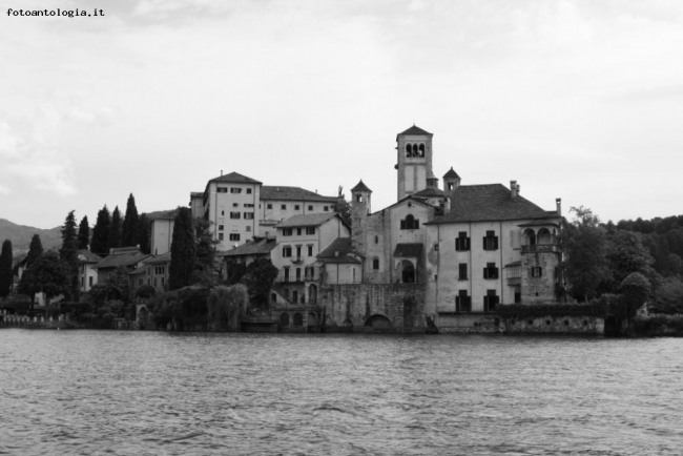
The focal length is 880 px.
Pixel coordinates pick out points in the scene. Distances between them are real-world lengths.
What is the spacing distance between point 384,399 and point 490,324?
5023cm

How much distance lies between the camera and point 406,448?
74.0 ft

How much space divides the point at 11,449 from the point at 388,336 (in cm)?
5742

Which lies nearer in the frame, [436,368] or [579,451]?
[579,451]

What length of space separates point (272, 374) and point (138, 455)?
19076 millimetres

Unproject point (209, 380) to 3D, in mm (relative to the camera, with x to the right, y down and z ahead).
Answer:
(-5658, 6560, 37875)

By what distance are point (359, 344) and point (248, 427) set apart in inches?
1557

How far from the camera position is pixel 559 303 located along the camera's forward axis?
254 feet

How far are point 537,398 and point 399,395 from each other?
4.93 m

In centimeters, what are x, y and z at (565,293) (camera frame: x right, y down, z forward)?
(2024, 592, 7962)

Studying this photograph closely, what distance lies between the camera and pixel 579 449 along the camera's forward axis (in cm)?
2214

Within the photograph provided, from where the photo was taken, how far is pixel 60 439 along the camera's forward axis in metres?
23.6

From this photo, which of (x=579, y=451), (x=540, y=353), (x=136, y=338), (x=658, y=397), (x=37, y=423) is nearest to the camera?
(x=579, y=451)

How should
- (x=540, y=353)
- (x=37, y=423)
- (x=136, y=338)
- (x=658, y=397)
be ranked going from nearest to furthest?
(x=37, y=423) → (x=658, y=397) → (x=540, y=353) → (x=136, y=338)

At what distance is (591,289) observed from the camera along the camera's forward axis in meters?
77.8

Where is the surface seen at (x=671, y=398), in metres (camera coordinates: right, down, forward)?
(11.71, 6.05, 31.28)

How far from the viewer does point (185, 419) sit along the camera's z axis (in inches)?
1064

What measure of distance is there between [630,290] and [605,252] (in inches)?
275

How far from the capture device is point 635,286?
73062mm

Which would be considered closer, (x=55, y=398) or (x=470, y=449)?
(x=470, y=449)

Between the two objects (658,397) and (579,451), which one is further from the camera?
(658,397)

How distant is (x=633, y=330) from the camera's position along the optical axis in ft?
247

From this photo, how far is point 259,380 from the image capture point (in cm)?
3784
